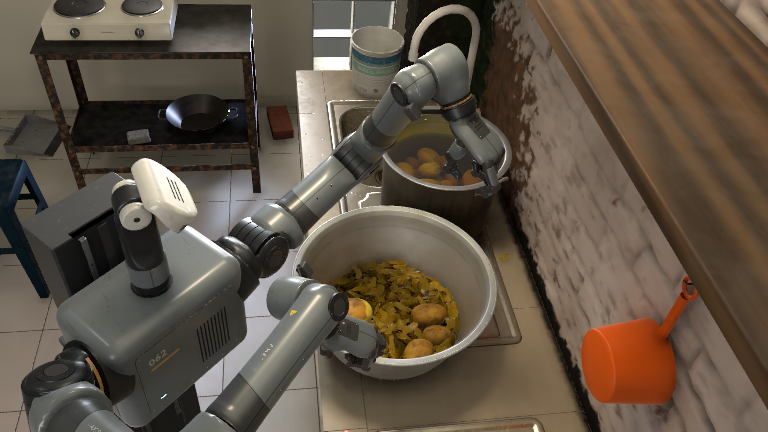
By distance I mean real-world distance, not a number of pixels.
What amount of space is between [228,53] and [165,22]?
0.843 feet

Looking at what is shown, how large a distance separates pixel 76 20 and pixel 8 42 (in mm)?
891

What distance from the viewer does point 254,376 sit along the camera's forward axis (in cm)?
89.7

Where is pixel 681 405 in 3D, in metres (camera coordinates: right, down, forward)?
(0.494, 0.315, 1.106)

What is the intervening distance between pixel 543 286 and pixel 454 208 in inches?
11.75

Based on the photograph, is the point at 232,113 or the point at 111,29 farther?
the point at 232,113

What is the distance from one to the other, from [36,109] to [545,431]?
3048 mm

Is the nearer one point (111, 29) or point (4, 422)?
point (4, 422)

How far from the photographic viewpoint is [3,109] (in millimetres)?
3357

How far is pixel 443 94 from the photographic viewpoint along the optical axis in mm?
1123

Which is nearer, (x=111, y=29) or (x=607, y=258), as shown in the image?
(x=607, y=258)

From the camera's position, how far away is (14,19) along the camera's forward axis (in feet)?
9.975

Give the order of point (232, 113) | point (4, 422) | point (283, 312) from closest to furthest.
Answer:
point (283, 312) < point (4, 422) < point (232, 113)

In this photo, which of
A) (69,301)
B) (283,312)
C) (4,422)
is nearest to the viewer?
(283,312)

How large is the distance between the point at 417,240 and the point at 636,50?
889 mm

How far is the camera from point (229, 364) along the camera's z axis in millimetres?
2421

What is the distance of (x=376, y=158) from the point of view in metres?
1.364

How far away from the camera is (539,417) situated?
1450mm

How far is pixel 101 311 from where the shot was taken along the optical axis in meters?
1.084

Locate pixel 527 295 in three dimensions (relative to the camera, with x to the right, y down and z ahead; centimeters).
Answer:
(36.5, 20.2, 169.3)

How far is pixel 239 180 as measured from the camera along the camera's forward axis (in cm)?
312.7

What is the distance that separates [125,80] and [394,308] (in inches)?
93.12

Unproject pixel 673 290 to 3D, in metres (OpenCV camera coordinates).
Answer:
(0.485, 0.125, 1.115)
